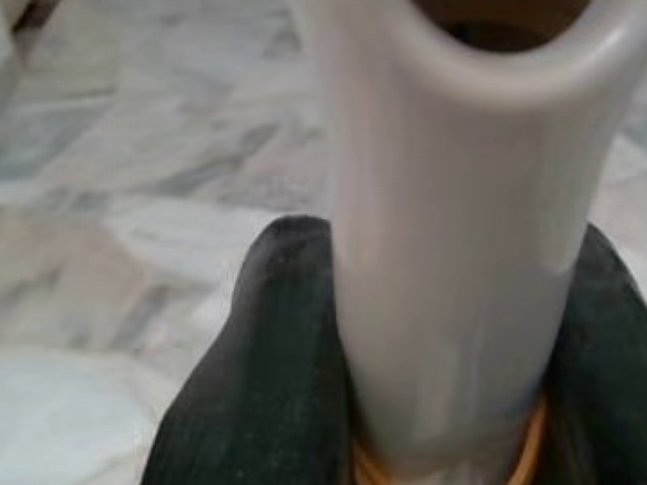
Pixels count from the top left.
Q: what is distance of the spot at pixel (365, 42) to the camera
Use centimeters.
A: Roughly 6.5 cm from the viewpoint.
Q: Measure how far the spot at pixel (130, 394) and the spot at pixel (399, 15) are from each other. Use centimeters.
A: About 106.5 cm.
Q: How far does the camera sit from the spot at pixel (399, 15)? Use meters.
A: Estimated at 0.063 m.
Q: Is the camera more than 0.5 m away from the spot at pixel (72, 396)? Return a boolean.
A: True
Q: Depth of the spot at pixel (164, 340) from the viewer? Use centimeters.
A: About 113.9 cm from the camera.
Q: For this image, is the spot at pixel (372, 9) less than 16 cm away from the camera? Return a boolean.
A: True
